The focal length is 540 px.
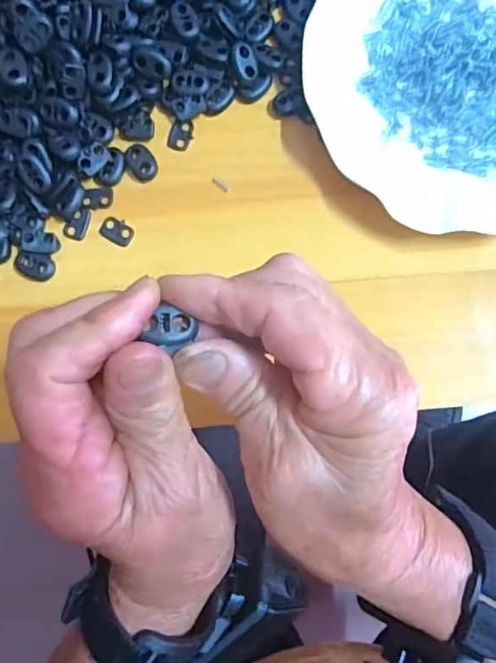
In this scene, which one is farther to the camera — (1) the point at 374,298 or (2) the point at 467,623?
(1) the point at 374,298

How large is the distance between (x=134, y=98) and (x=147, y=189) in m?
0.049

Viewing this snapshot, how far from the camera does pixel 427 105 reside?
307mm

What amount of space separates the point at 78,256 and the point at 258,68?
146mm

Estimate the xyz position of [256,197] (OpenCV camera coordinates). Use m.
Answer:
(0.006, -0.076, 0.315)

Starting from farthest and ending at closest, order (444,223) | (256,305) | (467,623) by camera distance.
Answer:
(444,223) → (467,623) → (256,305)

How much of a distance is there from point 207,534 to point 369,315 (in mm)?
164

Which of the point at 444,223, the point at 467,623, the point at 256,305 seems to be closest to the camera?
the point at 256,305

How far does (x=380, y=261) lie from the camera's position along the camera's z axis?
30.3 centimetres

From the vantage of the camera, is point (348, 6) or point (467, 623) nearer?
point (467, 623)

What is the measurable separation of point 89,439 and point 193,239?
17.2cm

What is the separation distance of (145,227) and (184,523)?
0.188m

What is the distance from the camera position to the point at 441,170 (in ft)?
0.996

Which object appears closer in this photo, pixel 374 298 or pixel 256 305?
pixel 256 305

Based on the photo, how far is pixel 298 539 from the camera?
0.172 metres

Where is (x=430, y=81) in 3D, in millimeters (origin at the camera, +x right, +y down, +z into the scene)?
(102, -139, 305)

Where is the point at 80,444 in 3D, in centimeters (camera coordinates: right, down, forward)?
(-4.9, 3.4, 16.2)

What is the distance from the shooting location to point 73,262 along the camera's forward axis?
317 millimetres

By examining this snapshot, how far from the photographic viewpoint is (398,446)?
15.5 centimetres

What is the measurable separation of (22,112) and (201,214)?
10.7 cm

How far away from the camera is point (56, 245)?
1.041 ft

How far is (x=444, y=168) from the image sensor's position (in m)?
0.304

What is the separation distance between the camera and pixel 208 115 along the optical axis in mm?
322
